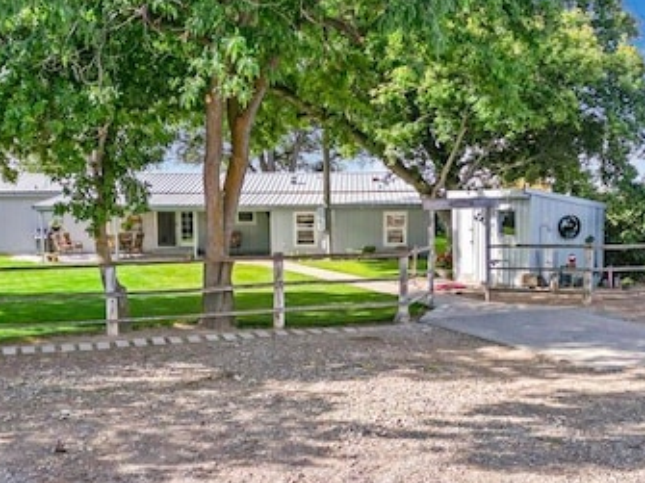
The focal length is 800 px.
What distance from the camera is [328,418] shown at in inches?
234

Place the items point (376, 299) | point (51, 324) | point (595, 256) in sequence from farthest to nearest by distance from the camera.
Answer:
point (595, 256), point (376, 299), point (51, 324)

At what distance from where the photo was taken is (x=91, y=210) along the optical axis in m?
11.0

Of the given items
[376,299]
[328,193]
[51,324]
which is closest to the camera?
[51,324]

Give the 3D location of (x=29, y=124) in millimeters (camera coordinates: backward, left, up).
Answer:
(-8800, 3213, 1280)

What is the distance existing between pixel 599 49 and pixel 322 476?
53.3ft

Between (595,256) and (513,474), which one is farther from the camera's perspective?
(595,256)

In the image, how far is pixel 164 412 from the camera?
6.12 meters

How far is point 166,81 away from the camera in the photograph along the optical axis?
10.1m

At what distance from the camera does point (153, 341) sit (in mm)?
9354

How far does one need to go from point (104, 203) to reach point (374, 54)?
4.82 metres

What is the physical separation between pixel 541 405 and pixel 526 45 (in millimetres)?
5887

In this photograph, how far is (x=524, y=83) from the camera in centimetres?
1321

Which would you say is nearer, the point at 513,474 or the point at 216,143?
the point at 513,474

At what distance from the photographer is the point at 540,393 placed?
672cm

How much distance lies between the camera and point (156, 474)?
15.3 ft

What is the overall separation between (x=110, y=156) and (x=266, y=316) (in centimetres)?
323

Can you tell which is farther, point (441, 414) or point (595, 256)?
point (595, 256)

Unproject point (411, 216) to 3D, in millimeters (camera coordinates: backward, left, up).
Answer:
(-28624, -3161, 868)

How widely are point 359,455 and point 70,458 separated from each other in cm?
184

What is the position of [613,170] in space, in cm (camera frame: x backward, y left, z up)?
(-2013, -726, 176)

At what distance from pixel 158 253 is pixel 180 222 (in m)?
1.44

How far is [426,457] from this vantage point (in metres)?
4.99
